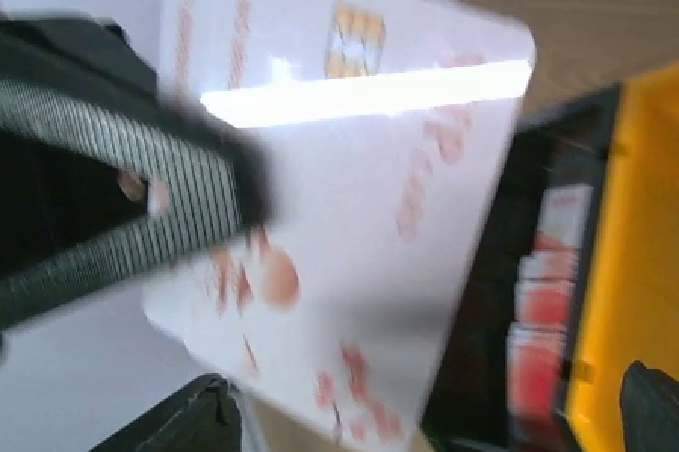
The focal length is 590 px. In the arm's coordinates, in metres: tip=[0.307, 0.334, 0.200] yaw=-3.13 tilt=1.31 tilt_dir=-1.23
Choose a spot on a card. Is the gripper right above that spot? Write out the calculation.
Card: at (374, 89)
Where the gripper would land: (431, 405)
Offset right in the picture ≈ 0.025 m, ignoring height (the point only appears left of the landing spot because of the viewpoint)
Offset up in the picture ≈ 0.032 m
Picture right, in the arm's axes = (cos(yaw), sin(yaw)) = (cos(-3.13), sin(-3.13)) = (-1.000, -0.012)
Picture up, in the arm's axes = (-sin(yaw), cos(yaw)) = (0.012, -1.000)
Move = offset right * picture right + offset up * picture up = 0.025 * (-1.000, -0.012) + 0.032 * (0.012, -1.000) = (-0.025, -0.032) m
New position = tip + move = (0.307, 0.334) + (-0.025, -0.032) = (0.282, 0.302) m
Distance to move = sqrt((-0.025)^2 + (-0.032)^2) = 0.041 m
Lined up (within 0.02 m)? 0.041 >= 0.02, so no
